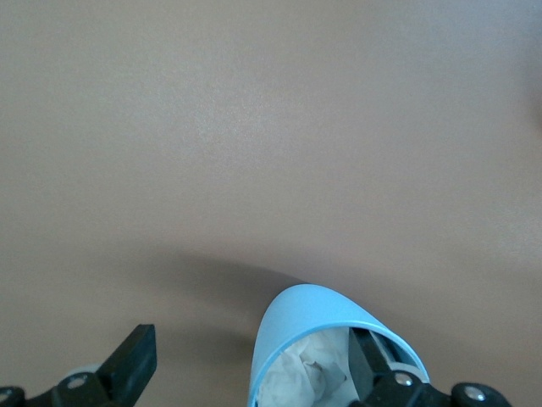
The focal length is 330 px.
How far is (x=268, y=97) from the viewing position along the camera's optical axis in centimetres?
22.8

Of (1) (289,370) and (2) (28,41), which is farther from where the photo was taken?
(2) (28,41)

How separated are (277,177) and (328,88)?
72 millimetres

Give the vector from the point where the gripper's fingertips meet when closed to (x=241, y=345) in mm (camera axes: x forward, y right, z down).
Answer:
(73, -13, 38)

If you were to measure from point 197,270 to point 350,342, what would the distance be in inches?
4.92

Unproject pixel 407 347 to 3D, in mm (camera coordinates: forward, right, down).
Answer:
(150, 62, 64)

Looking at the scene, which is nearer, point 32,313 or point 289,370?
point 289,370

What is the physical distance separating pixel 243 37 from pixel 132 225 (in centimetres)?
15.1

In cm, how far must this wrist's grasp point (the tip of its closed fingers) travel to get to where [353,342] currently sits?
5.1

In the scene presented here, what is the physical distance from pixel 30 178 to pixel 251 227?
0.506 ft

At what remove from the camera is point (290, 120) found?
230 millimetres

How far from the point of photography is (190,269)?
0.232 metres

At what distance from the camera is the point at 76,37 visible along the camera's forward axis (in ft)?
0.715

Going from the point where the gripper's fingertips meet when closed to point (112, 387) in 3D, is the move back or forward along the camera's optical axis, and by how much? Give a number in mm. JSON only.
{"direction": "back", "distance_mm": 51}

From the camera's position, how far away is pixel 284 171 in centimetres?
23.1

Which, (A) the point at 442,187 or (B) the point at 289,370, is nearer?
(B) the point at 289,370

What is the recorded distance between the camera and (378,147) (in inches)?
9.23

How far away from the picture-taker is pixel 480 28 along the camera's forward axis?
233mm

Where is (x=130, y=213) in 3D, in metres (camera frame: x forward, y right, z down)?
(0.227, -0.099, 0.004)

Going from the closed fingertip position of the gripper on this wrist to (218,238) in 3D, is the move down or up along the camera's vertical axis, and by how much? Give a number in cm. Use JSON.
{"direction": "up", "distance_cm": 4.0}

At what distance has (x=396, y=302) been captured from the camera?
9.54 inches

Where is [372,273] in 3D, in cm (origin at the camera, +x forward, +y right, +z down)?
(24.0, 7.2, 4.8)

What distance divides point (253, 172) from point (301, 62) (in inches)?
3.29

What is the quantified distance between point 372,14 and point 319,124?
0.278 ft

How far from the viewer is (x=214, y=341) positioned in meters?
0.236
